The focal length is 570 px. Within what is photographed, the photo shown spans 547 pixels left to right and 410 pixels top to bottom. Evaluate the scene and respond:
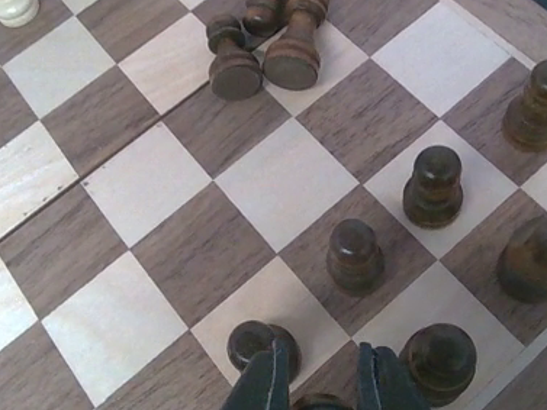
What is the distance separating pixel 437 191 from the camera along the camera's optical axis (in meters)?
0.133

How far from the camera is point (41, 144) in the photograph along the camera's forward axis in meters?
0.182

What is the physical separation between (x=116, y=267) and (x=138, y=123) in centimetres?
4.6

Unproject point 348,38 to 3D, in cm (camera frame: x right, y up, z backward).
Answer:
(2.4, 5.3, -17.6)

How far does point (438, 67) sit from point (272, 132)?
5.4 cm

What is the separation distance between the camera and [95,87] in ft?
0.612

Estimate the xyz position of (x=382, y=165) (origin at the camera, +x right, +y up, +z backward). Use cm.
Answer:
(3.1, 1.1, -15.9)

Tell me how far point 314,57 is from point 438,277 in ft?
0.231

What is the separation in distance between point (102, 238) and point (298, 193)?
58mm

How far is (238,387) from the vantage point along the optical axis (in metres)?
0.078

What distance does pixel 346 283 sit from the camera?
0.139m

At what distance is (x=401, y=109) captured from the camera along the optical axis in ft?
0.540

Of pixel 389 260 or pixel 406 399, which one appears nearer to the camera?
pixel 406 399

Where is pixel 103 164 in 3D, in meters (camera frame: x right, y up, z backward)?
(-0.051, 0.012, -0.175)

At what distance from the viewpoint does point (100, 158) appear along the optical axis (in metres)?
0.176

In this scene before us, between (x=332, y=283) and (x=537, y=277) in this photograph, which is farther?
(x=332, y=283)

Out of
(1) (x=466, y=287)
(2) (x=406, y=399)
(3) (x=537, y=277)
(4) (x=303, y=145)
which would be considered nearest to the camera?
(2) (x=406, y=399)

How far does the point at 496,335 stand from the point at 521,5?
4.04 inches

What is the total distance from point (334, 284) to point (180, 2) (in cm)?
11.2

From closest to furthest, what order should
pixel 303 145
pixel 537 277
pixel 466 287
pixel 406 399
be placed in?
pixel 406 399
pixel 537 277
pixel 466 287
pixel 303 145

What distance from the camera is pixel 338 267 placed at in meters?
0.133

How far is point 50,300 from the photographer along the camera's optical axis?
0.530ft

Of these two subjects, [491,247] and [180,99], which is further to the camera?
[180,99]
